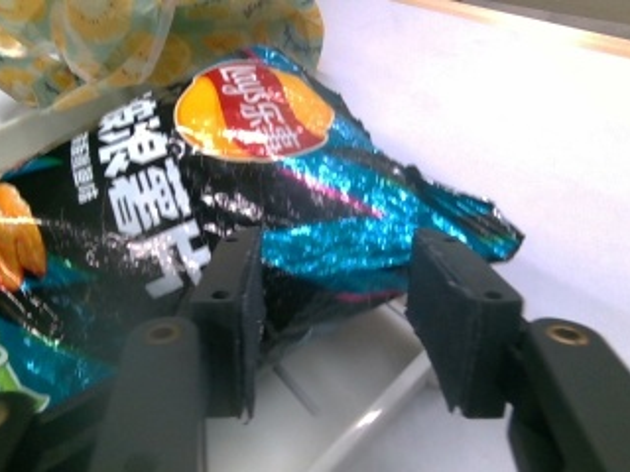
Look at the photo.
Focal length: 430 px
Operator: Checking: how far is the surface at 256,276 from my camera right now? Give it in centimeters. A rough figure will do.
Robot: 10
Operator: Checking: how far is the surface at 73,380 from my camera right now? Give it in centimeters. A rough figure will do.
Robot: 12
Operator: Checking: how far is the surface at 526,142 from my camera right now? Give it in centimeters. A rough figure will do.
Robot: 27
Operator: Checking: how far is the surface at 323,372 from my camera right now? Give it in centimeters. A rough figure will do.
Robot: 18
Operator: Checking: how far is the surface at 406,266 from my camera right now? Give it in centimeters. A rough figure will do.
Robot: 12
